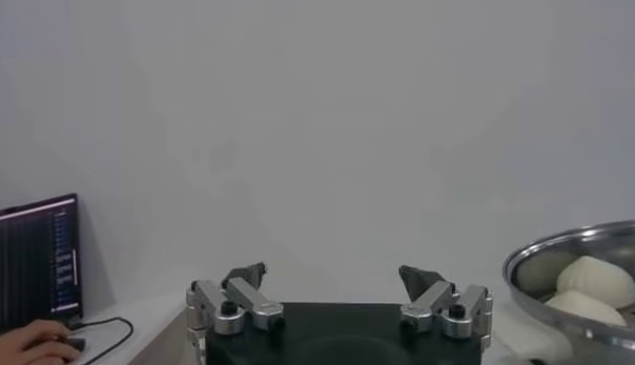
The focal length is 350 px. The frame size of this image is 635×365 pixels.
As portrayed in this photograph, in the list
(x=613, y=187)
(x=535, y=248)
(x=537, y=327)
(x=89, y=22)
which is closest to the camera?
(x=537, y=327)

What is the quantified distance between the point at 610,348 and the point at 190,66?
74.7 centimetres

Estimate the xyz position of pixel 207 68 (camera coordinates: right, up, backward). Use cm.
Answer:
(-22.2, 22.9, -70.0)

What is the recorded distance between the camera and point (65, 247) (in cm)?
69.7

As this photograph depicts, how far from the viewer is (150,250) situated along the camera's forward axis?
71.8 centimetres

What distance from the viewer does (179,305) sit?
623mm

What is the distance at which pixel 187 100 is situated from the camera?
2.314ft

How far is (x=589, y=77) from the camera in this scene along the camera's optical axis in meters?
0.611

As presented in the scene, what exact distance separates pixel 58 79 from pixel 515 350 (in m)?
0.919

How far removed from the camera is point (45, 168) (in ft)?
2.427

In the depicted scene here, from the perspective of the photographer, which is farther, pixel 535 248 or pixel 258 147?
pixel 258 147

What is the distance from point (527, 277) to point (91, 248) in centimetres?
80.3

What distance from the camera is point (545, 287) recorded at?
1.433ft

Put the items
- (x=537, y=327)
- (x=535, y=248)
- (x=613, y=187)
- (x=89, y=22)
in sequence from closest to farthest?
(x=537, y=327), (x=535, y=248), (x=613, y=187), (x=89, y=22)

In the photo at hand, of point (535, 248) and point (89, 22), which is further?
point (89, 22)

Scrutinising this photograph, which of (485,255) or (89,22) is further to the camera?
(89,22)

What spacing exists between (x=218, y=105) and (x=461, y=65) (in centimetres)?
47.7

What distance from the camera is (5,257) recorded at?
0.705m

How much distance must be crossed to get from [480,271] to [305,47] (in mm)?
549

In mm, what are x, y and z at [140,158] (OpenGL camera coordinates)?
(-368, 50, -717)

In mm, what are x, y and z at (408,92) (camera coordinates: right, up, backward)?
(173, 172, -658)

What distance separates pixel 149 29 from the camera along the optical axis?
710 millimetres

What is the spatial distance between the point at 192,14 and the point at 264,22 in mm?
150
